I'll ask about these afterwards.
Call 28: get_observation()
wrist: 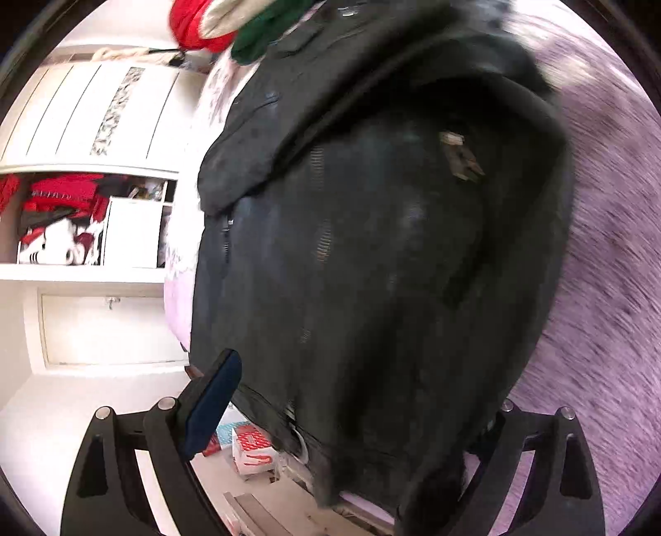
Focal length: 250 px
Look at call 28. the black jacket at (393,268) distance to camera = 6 in.
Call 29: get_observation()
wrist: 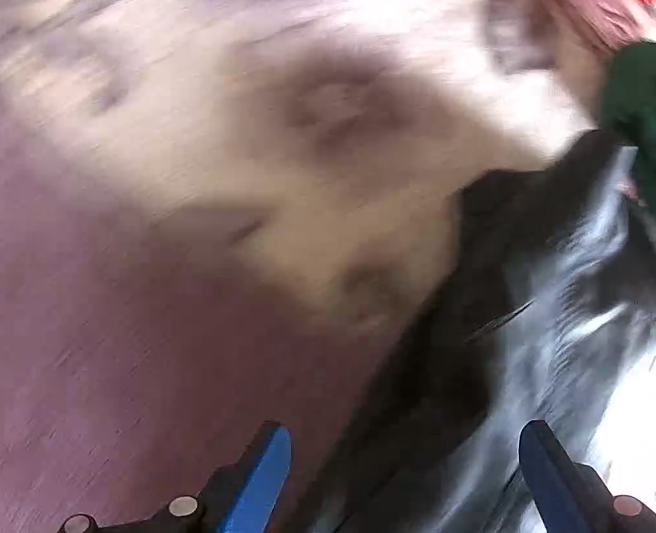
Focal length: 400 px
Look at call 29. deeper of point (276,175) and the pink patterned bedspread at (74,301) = Point (276,175).
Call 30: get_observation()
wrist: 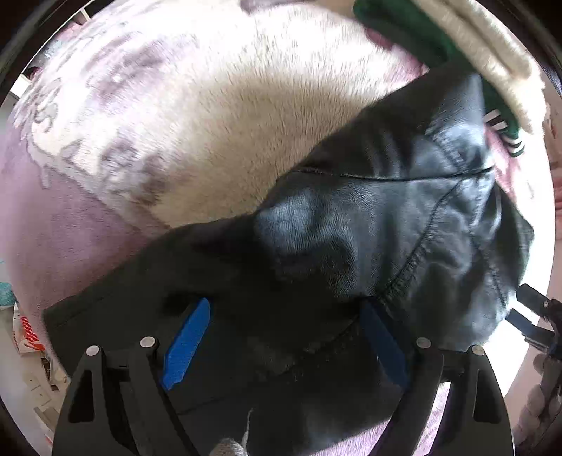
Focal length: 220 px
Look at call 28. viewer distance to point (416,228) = 5 in.
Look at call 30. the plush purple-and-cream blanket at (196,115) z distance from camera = 6 in.
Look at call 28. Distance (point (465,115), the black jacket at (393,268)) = 4 in.
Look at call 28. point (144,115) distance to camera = 40 in.
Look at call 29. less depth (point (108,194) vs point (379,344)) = Point (108,194).
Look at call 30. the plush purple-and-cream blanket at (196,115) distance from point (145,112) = 2 in.
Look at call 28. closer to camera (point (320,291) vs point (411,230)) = Point (411,230).
